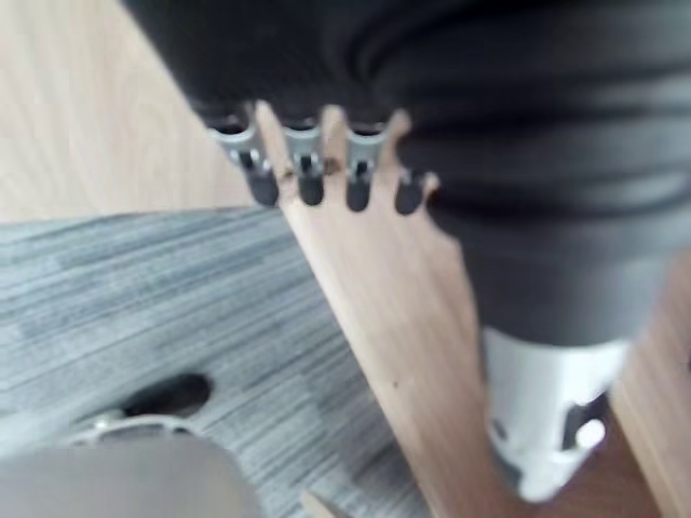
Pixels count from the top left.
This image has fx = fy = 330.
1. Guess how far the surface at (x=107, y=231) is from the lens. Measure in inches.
20.3 inches
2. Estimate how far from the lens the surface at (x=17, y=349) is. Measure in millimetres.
436 millimetres
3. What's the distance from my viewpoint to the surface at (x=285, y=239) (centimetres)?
65.2 centimetres
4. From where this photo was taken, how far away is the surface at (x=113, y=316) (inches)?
19.5 inches
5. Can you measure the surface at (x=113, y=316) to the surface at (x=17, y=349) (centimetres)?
11.5 centimetres
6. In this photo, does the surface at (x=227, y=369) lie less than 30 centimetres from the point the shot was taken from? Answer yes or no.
No
